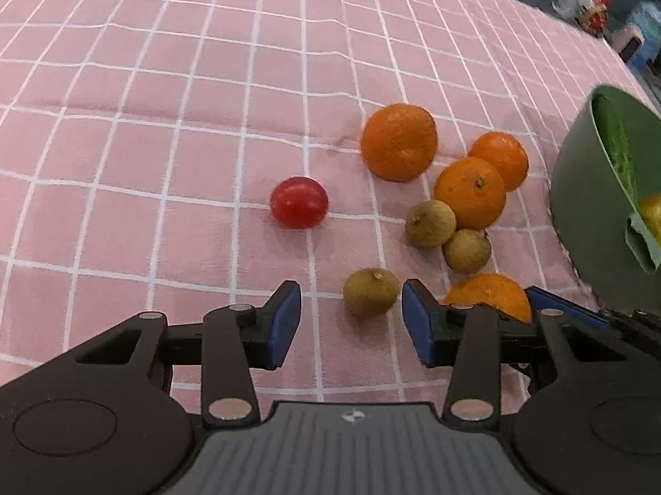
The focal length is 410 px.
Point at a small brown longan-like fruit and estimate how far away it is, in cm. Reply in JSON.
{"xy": [371, 291], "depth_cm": 18.6}
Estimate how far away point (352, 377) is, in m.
0.180
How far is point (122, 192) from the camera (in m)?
0.193
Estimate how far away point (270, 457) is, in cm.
4.6
